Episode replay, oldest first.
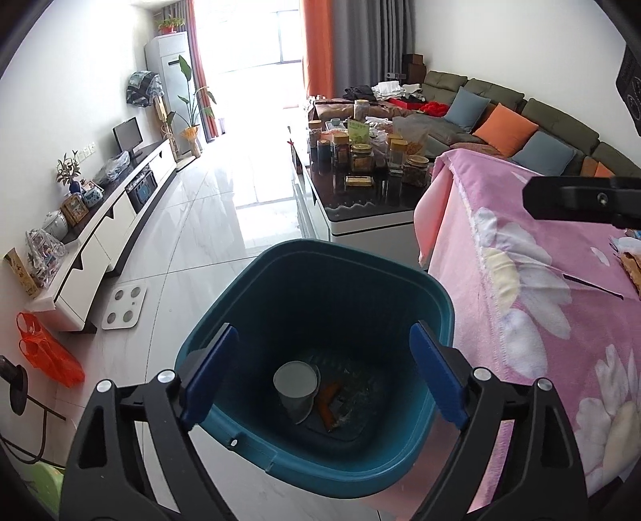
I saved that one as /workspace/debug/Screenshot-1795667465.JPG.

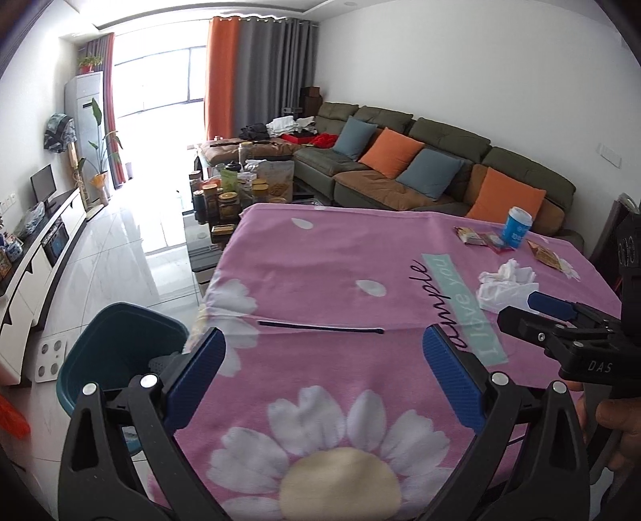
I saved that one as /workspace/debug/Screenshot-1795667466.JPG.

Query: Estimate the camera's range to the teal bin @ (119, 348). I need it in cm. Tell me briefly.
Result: 26.3 cm.
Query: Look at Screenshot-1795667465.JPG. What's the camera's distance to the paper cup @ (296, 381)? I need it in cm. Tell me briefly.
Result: Around 26.7 cm.
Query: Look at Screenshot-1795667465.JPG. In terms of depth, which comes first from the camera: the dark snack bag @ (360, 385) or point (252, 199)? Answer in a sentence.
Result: That would be the dark snack bag @ (360, 385).
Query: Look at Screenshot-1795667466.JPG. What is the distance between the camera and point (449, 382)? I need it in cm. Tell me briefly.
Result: Roughly 7.9 cm from the viewpoint.
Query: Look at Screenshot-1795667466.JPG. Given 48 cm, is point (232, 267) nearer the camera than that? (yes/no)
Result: Yes.
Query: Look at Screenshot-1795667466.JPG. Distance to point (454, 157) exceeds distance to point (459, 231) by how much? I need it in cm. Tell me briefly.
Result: Looks like 102.9 cm.
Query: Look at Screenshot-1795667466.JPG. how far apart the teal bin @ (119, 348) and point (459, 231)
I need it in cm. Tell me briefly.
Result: 63.1 cm
